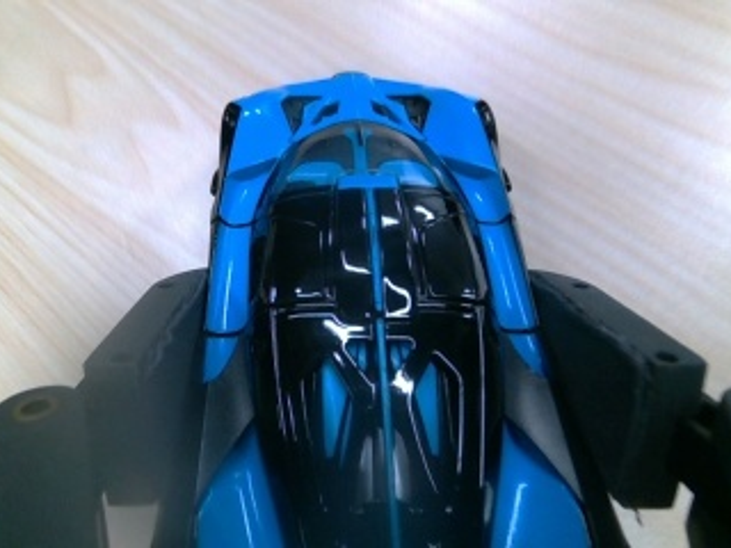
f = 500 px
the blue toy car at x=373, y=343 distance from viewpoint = 74 millimetres
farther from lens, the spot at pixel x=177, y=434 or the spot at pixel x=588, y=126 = The spot at pixel x=588, y=126
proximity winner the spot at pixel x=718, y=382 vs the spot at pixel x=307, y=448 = The spot at pixel x=307, y=448
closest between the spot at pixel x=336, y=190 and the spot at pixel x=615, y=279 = The spot at pixel x=336, y=190
